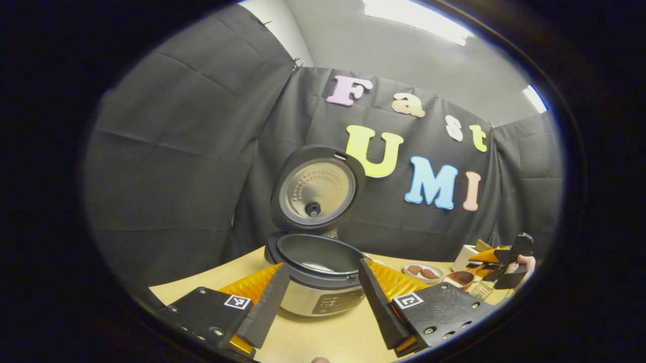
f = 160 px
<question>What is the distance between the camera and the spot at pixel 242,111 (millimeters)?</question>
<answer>Maybe 722mm.</answer>
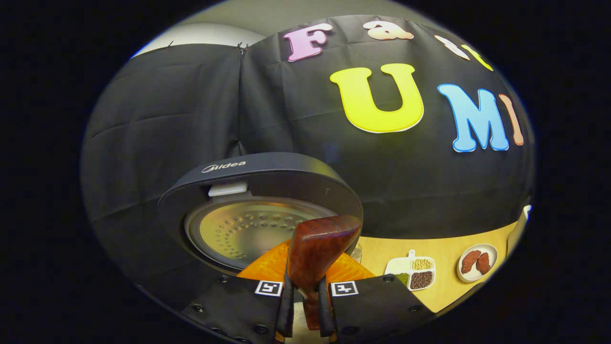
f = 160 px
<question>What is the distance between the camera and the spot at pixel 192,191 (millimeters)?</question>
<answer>Maybe 86mm.</answer>
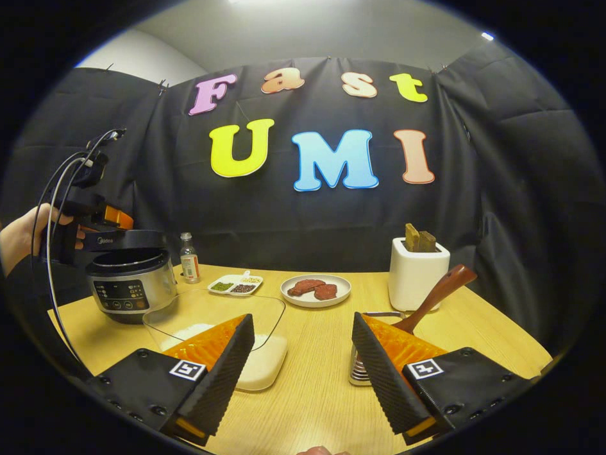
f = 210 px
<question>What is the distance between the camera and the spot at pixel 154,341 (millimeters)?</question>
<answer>Maybe 265mm.</answer>
